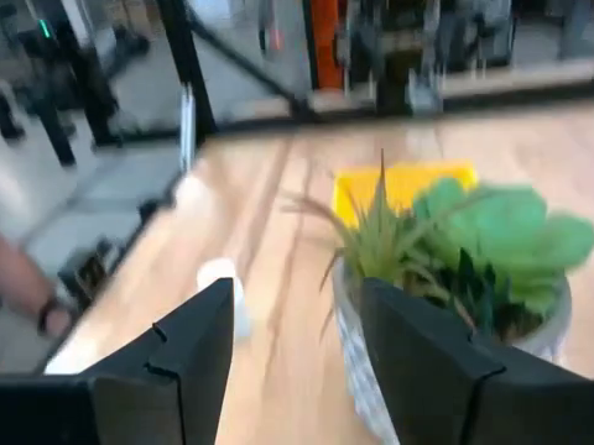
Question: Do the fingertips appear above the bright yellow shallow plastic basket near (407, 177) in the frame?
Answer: no

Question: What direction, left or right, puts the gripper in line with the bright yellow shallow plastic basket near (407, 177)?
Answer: right

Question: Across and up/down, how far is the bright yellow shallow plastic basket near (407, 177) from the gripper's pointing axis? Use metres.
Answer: 0.165 to the right, then 0.056 down

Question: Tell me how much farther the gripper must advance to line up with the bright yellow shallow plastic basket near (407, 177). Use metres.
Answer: 0.363

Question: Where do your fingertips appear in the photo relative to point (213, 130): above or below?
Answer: below

